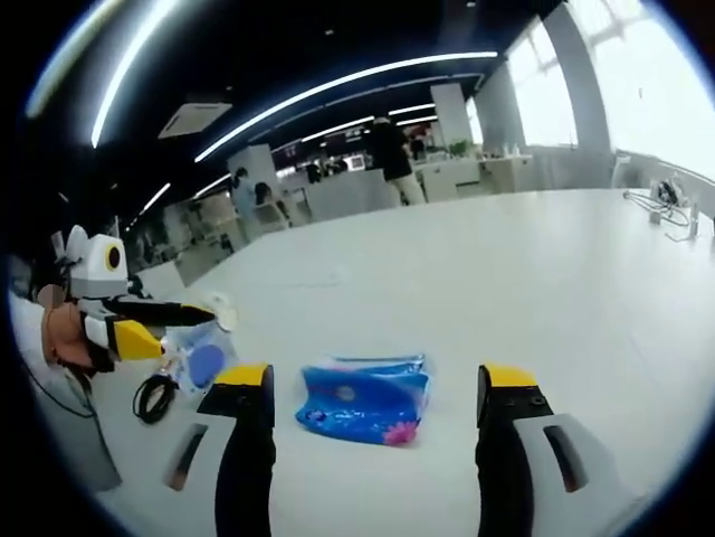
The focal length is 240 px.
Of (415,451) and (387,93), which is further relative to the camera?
(387,93)

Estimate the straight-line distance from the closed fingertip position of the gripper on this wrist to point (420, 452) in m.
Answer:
0.118

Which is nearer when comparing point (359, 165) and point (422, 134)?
point (359, 165)

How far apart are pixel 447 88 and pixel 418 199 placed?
12.749 ft

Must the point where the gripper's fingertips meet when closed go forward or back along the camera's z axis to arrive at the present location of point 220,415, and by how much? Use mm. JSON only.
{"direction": "back", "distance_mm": 73}

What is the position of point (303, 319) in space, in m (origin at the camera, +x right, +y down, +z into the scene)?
(-0.117, 0.101, 0.395)

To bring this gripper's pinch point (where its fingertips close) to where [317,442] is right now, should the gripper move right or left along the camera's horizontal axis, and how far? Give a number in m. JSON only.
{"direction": "left", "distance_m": 0.063}

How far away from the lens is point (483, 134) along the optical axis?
16.425 ft

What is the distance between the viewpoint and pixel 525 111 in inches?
106.86

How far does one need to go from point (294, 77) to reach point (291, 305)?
3.837m

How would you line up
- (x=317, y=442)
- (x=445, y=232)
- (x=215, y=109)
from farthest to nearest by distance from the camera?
(x=215, y=109), (x=445, y=232), (x=317, y=442)

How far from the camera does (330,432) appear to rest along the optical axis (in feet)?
0.608

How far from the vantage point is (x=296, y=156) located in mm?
3320

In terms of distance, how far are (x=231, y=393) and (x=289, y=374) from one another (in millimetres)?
239

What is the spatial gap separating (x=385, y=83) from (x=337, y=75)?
144.5cm

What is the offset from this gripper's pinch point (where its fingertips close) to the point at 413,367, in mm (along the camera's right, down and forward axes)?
(37, 60, 110)

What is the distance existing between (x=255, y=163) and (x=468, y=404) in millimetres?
5550

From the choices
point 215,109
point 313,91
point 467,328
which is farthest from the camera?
point 313,91

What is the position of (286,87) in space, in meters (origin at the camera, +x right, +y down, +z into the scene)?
(-1.360, -2.825, 2.919)

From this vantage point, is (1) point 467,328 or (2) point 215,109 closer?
(1) point 467,328

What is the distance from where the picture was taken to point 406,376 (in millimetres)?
202

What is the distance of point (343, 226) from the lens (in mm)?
920

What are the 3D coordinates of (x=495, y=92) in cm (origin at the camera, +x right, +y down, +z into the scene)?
(267.6, -361.0, 356.4)

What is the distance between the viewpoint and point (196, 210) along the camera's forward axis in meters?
4.282

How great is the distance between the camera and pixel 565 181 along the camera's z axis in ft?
6.393

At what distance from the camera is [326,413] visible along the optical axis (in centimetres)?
20.5

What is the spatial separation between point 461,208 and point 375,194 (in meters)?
0.556
